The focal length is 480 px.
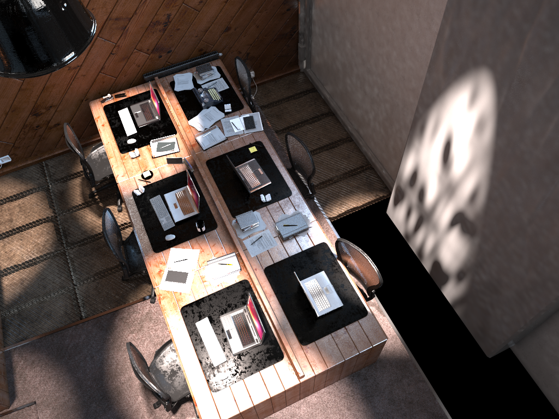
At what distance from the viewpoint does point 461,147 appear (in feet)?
12.7

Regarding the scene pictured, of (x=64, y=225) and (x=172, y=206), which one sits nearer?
(x=172, y=206)

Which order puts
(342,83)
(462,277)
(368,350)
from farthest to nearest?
(342,83)
(462,277)
(368,350)

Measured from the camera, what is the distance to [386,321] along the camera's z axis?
5113 mm

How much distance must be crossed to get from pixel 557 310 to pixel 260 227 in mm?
2727

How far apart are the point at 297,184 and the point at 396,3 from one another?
2133 mm

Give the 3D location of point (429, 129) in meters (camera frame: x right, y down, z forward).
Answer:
(1.29, -0.70, 4.18)

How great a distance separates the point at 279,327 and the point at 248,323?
296mm

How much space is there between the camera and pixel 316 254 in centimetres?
473

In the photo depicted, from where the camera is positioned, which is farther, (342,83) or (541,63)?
(342,83)

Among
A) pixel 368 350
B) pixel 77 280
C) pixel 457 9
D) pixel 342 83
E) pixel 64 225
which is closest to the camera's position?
pixel 457 9

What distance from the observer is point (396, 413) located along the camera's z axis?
4616 millimetres

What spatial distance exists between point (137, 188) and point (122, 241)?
1.95 feet

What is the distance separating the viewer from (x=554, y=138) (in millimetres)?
2950

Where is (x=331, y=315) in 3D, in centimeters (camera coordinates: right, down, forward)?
(47, 96, 439)

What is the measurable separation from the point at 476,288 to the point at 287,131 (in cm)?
327

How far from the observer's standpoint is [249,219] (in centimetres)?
487

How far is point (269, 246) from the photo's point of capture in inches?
189

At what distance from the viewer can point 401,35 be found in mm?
4618

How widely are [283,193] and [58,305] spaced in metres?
2.77

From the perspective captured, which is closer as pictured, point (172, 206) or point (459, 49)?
point (459, 49)

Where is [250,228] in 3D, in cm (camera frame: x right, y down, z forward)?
(-29, 20, 492)

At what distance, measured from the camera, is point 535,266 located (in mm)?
3576
